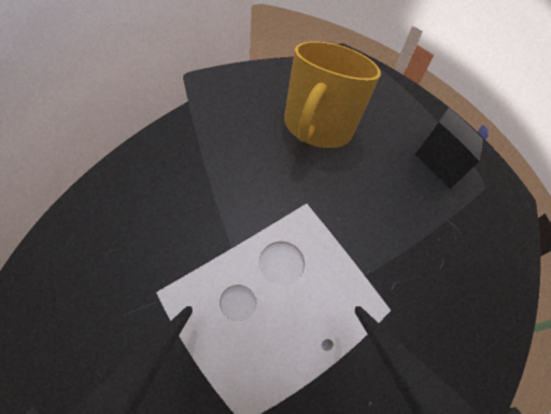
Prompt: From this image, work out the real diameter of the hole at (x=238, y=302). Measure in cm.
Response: 2.6

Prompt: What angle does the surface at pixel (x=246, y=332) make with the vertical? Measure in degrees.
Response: 90

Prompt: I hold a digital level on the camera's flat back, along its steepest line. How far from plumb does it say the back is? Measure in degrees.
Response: 61

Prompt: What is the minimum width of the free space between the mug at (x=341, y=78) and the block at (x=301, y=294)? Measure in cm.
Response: 6.2

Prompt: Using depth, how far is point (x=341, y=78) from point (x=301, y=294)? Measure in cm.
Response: 17.7

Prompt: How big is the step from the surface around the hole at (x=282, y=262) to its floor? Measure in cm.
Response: 0.5

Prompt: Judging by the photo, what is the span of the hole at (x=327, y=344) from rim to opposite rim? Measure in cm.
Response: 0.9

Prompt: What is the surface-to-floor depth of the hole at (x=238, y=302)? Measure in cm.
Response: 0.7

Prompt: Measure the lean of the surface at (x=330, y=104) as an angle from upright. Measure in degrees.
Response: 0

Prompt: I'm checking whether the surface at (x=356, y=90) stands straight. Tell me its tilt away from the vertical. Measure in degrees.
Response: 0

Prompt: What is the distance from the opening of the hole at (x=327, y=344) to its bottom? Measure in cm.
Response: 1.1

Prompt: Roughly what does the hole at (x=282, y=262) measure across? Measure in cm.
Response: 3.3

